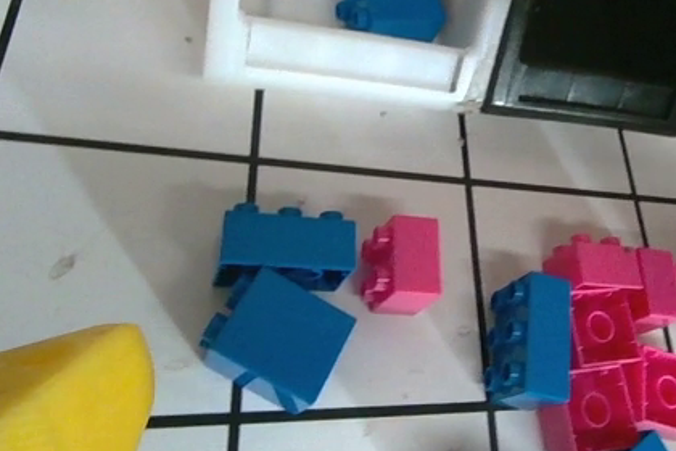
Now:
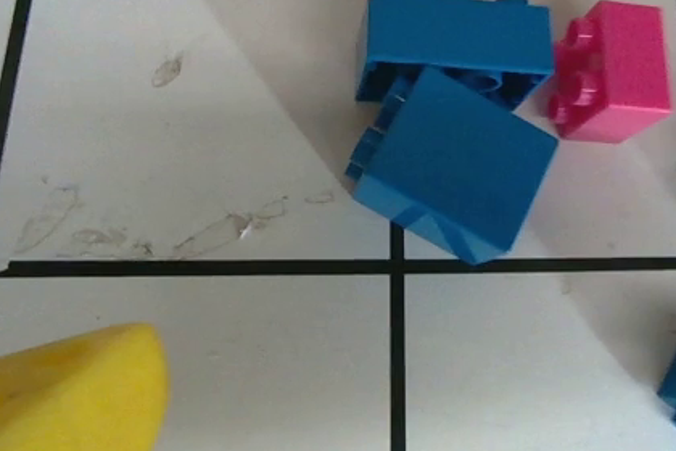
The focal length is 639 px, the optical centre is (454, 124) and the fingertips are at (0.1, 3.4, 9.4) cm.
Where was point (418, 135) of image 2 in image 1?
[252, 318]
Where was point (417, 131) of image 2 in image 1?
[252, 315]
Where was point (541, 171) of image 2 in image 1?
[342, 343]
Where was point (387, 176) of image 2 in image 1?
[227, 350]
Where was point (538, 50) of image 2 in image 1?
[346, 253]
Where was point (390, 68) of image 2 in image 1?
[236, 268]
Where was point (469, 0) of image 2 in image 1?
[298, 218]
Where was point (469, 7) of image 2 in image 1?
[298, 223]
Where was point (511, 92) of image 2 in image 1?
[331, 278]
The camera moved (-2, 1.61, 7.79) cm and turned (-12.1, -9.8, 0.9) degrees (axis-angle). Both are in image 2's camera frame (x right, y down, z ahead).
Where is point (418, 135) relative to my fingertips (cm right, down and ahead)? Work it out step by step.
In image 1: (252, 318)
Lens distortion: small
Without the rotation = (252, 318) rotated by (12.1, 9.8, -0.9) degrees = (375, 175)
Disparity in x = 375 − 418 = -43 px
Pixels from centre = 375 − 454 = -79 px
Depth = (focal length × move right − pixels from centre × move ahead) ÷ disparity = (639 × (-2) − (-79) × 7.79) ÷ (-43) = (-1278 − (-615.41)) ÷ (-43) = -662.59 ÷ (-43) = 15.4 cm
Right of the camera = (x − centre x) × depth ÷ focal length = (418 − 454) × 15.4 ÷ 639 = -0.9 cm
Down from the camera = (y − centre y) × depth ÷ focal length = (135 − 124) × 15.4 ÷ 639 = 0.3 cm
Offset = (right, down, depth) − fingertips = (-0.9, 0.3, 15.4) − (0.1, 3.4, 9.4) = (-1.0, -3.1, 6.0) cm
Between the fingers? no
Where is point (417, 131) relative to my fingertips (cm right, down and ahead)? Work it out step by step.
In image 1: (252, 315)
Lens distortion: small
Without the rotation = (252, 315) rotated by (12.1, 9.8, -0.9) degrees = (375, 172)
Disparity in x = 375 − 417 = -42 px
Pixels from centre = 375 − 454 = -79 px
Depth = (focal length × move right − pixels from centre × move ahead) ÷ disparity = (639 × (-2) − (-79) × 7.79) ÷ (-42) = (-1278 − (-615.41)) ÷ (-42) = -662.59 ÷ (-42) = 15.8 cm
Right of the camera = (x − centre x) × depth ÷ focal length = (417 − 454) × 15.8 ÷ 639 = -0.9 cm
Down from the camera = (y − centre y) × depth ÷ focal length = (131 − 124) × 15.8 ÷ 639 = 0.2 cm
Offset = (right, down, depth) − fingertips = (-0.9, 0.2, 15.8) − (0.1, 3.4, 9.4) = (-1.0, -3.2, 6.4) cm
Between the fingers? no
